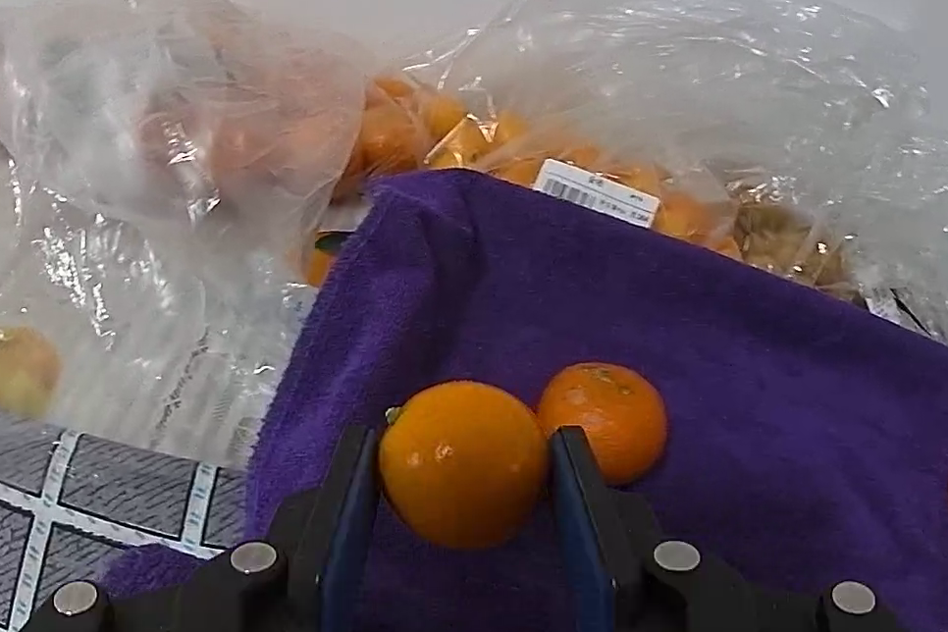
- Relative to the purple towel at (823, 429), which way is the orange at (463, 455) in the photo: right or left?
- Left.
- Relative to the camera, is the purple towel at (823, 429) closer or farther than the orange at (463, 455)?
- Farther.
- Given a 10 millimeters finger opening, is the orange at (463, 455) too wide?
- Yes.
